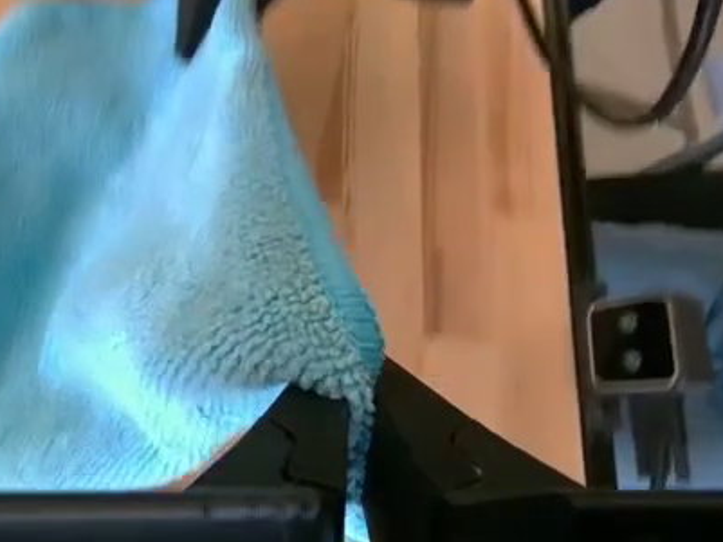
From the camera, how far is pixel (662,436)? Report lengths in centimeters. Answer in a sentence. Pixel (662,436) lies at roughly 31.3 cm from the camera.
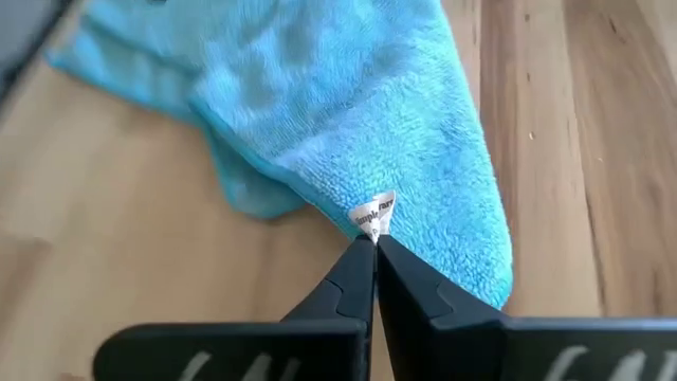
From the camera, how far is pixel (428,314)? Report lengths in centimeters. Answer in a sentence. Pixel (428,314) lies at roughly 6.1 cm from the camera.
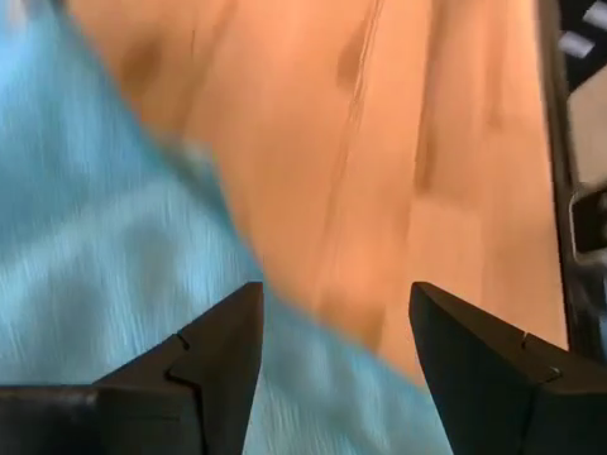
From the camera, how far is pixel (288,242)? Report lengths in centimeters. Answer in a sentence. Pixel (288,242) lies at roughly 18.8 cm from the camera.
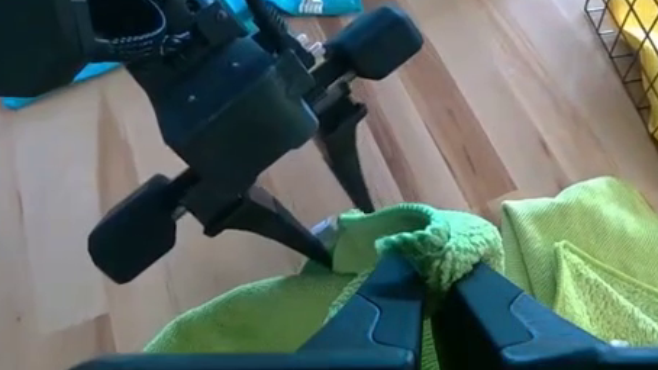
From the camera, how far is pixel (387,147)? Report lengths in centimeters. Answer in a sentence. Pixel (387,147) lies at roughly 38.2 cm from the camera.
